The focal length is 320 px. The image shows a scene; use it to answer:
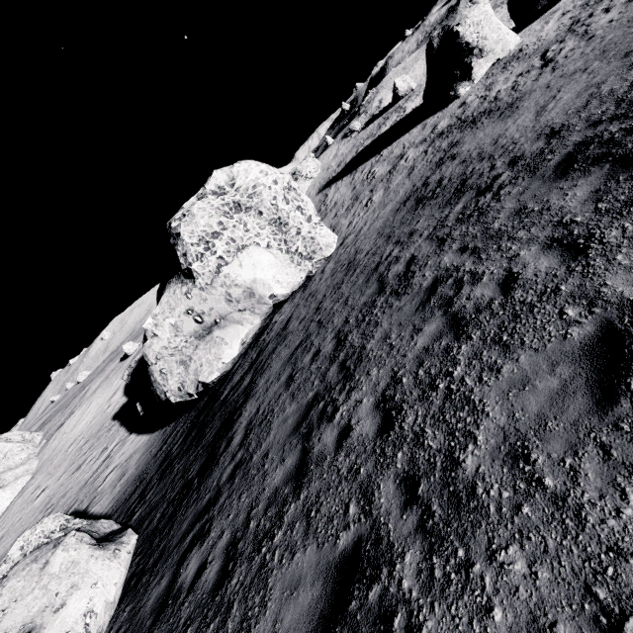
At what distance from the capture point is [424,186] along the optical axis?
14297 millimetres

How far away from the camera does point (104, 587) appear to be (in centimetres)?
784

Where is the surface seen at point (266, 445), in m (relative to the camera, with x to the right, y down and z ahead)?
(-1.29, 3.33, 8.16)

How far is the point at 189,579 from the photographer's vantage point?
650cm

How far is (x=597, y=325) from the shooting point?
3.87 metres

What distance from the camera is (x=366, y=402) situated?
20.5 feet

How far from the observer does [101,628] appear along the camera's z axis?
7.31 m

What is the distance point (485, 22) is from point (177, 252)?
24.4 metres

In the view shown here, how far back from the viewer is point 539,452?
3.33 m

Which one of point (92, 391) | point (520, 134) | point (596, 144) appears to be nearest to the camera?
point (596, 144)

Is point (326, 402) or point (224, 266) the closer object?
point (326, 402)

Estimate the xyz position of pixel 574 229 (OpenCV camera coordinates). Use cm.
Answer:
(439, -148, 540)

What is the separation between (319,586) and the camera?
411 centimetres

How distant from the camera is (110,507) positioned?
61.3 feet

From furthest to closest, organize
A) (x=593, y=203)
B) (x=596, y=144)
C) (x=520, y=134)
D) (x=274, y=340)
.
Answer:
(x=274, y=340)
(x=520, y=134)
(x=596, y=144)
(x=593, y=203)

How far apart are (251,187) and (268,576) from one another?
14973 mm

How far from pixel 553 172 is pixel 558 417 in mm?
6437

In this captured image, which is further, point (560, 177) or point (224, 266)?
point (224, 266)

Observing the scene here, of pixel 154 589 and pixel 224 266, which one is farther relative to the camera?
pixel 224 266

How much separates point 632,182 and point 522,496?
546 cm

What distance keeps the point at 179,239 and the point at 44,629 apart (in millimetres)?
13574

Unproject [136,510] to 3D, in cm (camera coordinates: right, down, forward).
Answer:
(-756, 818, 1332)

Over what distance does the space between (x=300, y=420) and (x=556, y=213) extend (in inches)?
274
